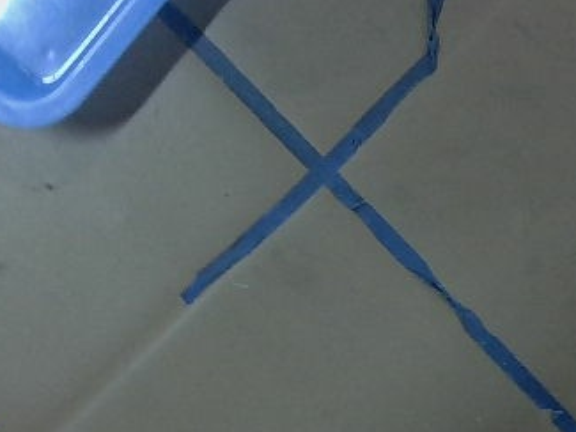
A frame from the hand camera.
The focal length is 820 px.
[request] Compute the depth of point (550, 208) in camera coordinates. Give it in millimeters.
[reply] 414 millimetres
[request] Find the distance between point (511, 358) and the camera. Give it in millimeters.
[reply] 423 millimetres
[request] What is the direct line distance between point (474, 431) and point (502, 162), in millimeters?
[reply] 145 millimetres
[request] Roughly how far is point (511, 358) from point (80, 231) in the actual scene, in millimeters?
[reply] 238 millimetres
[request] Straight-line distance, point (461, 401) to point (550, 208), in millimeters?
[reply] 113 millimetres
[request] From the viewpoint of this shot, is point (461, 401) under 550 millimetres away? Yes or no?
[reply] Yes
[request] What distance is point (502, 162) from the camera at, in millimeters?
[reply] 415 millimetres
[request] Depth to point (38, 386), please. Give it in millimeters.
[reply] 457 millimetres
